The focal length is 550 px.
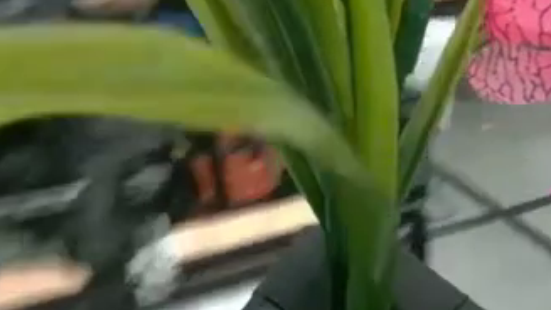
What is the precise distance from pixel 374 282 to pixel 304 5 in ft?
0.138

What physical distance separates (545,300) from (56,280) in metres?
1.635

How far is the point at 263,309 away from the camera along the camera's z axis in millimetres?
70

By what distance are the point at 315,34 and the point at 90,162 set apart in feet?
0.949

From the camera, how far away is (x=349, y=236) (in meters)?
0.082

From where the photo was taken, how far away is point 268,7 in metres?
0.080

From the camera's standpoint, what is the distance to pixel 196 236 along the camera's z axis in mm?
837

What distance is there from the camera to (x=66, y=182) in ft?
1.107

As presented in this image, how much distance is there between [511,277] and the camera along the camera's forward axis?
1.934 meters

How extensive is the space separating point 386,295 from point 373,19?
0.127ft

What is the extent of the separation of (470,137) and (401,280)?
3.160 meters

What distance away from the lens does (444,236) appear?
220.6 centimetres

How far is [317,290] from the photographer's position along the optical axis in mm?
76

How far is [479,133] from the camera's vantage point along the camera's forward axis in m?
3.079

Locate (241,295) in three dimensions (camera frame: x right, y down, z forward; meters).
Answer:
(-0.043, 0.183, 0.711)

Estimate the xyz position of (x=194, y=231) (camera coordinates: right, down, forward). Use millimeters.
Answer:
(-125, 120, 855)

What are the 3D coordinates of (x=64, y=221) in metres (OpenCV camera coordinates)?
(-0.130, 0.041, 0.341)

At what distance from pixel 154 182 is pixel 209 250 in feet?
1.443
